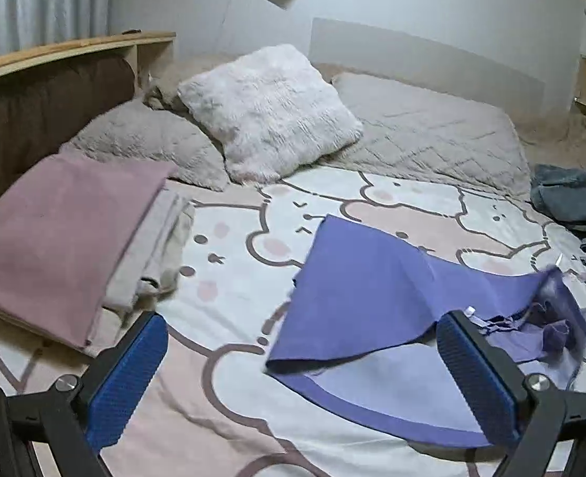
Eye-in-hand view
The cartoon-print bed cover at (251, 465) has a depth from the camera of 23.0 cm.
The spot at pixel (298, 293) has a depth from the camera of 39.3 cm.
The spot at pixel (189, 106) has a depth from the camera of 69.6 cm.
The spot at pixel (515, 287) has a depth from the camera of 41.0 cm.
